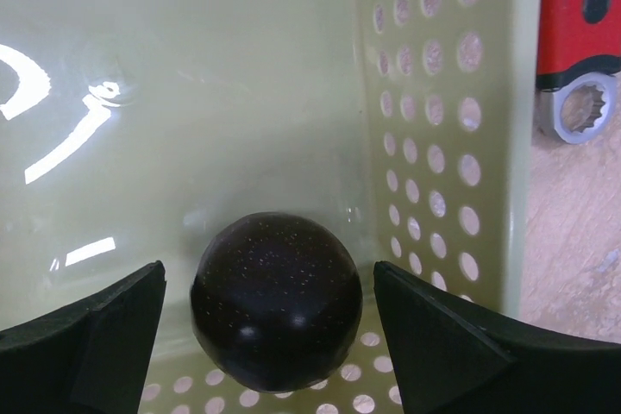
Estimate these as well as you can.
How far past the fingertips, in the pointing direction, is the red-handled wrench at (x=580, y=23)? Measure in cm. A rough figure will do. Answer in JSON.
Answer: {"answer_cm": 7}
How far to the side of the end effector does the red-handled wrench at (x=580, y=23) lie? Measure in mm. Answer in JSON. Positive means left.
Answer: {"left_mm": -123}
